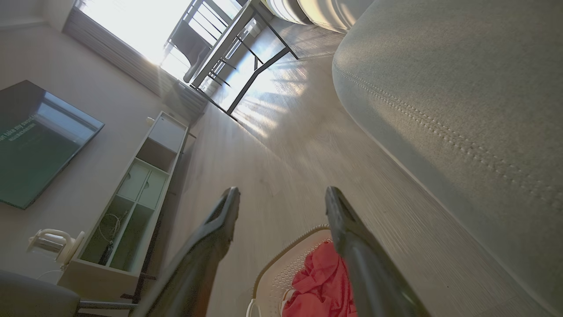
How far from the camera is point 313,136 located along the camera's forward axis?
0.94 m

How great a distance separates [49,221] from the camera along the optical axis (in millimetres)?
1561

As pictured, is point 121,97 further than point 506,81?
Yes

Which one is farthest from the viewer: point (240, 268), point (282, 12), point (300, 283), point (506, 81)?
point (282, 12)

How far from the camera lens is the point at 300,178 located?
33.88 inches

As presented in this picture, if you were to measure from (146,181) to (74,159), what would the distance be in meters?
0.86

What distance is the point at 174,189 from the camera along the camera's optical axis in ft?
7.71

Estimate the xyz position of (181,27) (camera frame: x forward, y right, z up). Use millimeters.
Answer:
(3315, -1540, 2033)

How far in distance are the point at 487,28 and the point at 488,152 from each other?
108mm

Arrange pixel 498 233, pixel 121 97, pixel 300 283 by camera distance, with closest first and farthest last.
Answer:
pixel 498 233
pixel 300 283
pixel 121 97

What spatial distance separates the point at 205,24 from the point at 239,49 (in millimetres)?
832

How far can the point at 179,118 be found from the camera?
357.3 cm

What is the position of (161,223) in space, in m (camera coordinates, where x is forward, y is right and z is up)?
(2.055, -1.139, -0.632)

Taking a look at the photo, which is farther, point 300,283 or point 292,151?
point 292,151

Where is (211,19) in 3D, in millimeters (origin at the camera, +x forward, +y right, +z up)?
(3708, -1190, 2400)

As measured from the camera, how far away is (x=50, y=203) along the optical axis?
5.415 ft

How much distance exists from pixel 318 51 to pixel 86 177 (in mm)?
2322

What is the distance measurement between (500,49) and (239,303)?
2.996ft

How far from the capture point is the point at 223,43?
1573 mm

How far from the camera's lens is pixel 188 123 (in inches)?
145.24

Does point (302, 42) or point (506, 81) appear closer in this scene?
point (506, 81)

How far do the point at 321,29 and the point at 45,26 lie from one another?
403.2 centimetres

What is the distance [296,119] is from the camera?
44.47 inches
